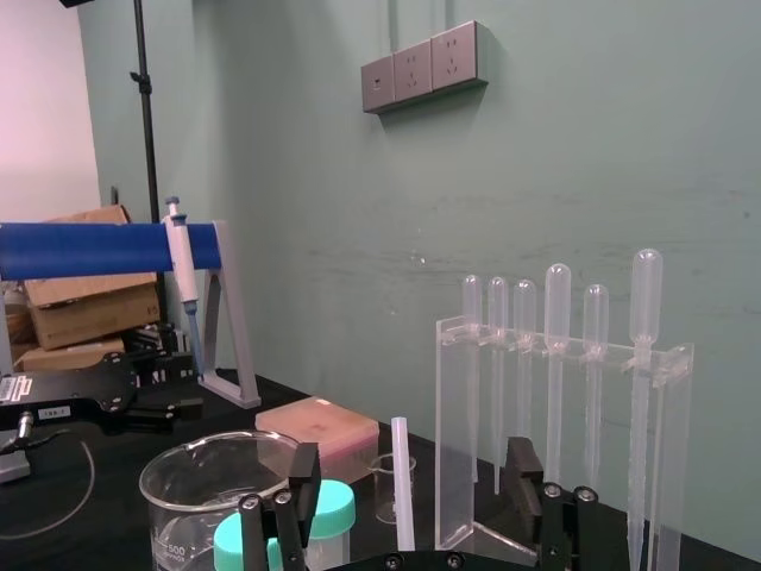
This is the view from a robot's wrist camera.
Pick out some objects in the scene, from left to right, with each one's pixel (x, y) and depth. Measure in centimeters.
1. cardboard box: [42, 293]; 164.5 cm
2. cardboard box: [57, 326]; 168.1 cm
3. cardboard box: [88, 355]; 165.3 cm
4. black metal pole: [142, 77]; 104.6 cm
5. white blue micropipette: [181, 255]; 62.9 cm
6. glass beaker: [189, 488]; 29.7 cm
7. small glass beaker: [382, 468]; 43.2 cm
8. white plastic stick: [403, 504]; 19.0 cm
9. wall power socket: [453, 60]; 75.2 cm
10. clear test tube rack: [461, 345]; 34.6 cm
11. plastic dropper pipette: [472, 301]; 33.5 cm
12. plastic dropper pipette: [497, 290]; 31.6 cm
13. plastic dropper pipette: [524, 293]; 29.6 cm
14. plastic dropper pipette: [558, 277]; 27.4 cm
15. plastic dropper pipette: [596, 297]; 26.1 cm
16. plastic dropper pipette: [647, 265]; 24.8 cm

